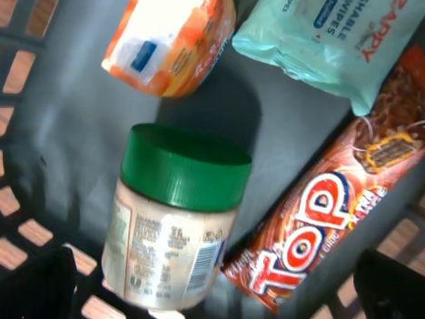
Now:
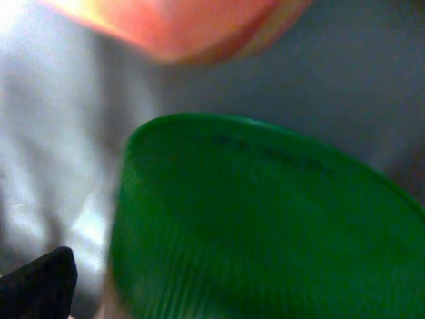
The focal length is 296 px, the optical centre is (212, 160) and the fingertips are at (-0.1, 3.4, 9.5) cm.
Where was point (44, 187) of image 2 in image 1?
[73, 172]
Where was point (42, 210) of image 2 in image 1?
[70, 187]
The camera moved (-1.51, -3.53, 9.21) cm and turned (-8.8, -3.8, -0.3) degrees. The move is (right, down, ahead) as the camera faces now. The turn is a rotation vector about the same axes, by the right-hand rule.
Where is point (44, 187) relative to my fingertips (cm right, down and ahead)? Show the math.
Same point in image 1: (73, 172)
Lens distortion: small
Corrected for the turn = (73, 172) rotated by (8.8, 3.8, 0.3) degrees = (96, 126)
Parallax in y = 126 − 187 = -61 px
Pixels from centre = 126 − 160 = -34 px
Depth = (focal length × move down − pixels from centre × move ahead) / parallax = (296 × (-3.53) − (-34) × 9.21) / (-61) = (-1044.88 − (-313.14)) / (-61) = -731.74 / (-61) = 12.0 cm
Right of the camera = (x − centre x) × depth / focal length = (44 − 212) × 12.0 / 296 = -6.8 cm
Down from the camera = (y − centre y) × depth / focal length = (187 − 160) × 12.0 / 296 = 1.1 cm
Offset = (right, down, depth) − fingertips = (-6.8, 1.1, 12.0) − (-0.1, 3.4, 9.5) = (-6.7, -2.3, 2.5) cm
Between the fingers? no
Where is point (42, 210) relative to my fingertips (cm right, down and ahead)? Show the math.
Same point in image 1: (70, 187)
Lens distortion: small
Corrected for the turn = (70, 187) rotated by (8.8, 3.8, 0.3) degrees = (94, 141)
Parallax in y = 141 − 210 = -69 px
Pixels from centre = 141 − 160 = -19 px
Depth = (focal length × move down − pixels from centre × move ahead) / parallax = (296 × (-3.53) − (-19) × 9.21) / (-69) = (-1044.88 − (-174.99)) / (-69) = -869.89 / (-69) = 12.6 cm
Right of the camera = (x − centre x) × depth / focal length = (42 − 212) × 12.6 / 296 = -7.2 cm
Down from the camera = (y − centre y) × depth / focal length = (210 − 160) × 12.6 / 296 = 2.1 cm
Offset = (right, down, depth) − fingertips = (-7.2, 2.1, 12.6) − (-0.1, 3.4, 9.5) = (-7.1, -1.3, 3.1) cm
Between the fingers? no
